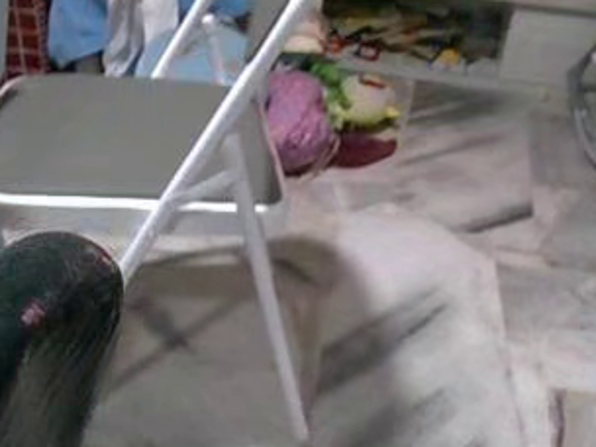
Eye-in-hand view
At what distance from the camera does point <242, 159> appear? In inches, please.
32.9in
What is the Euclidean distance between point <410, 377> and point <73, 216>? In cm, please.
59.6cm
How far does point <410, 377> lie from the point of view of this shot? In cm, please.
121.0cm
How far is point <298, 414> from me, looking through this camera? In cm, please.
106.0cm
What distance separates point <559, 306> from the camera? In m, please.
1.382m
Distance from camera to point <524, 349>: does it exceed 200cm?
no
